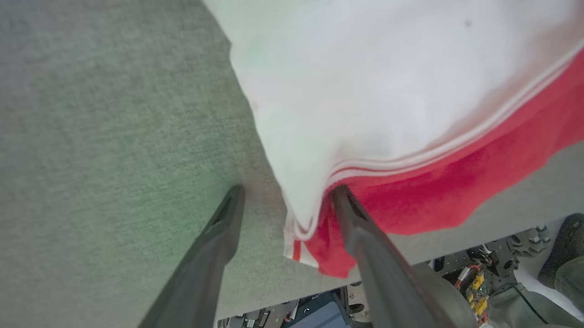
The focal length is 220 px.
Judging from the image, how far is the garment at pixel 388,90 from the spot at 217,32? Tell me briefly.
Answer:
I'd say 6.9 cm.
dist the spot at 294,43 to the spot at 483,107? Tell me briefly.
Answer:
I get 8.8 cm.
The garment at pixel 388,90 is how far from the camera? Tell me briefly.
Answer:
Approximately 9.2 cm.
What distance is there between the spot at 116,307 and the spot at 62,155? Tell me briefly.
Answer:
roughly 9.7 cm
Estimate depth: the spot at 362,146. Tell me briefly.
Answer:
9.8 cm or so.
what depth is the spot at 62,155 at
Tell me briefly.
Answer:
It's about 8.5 cm away.
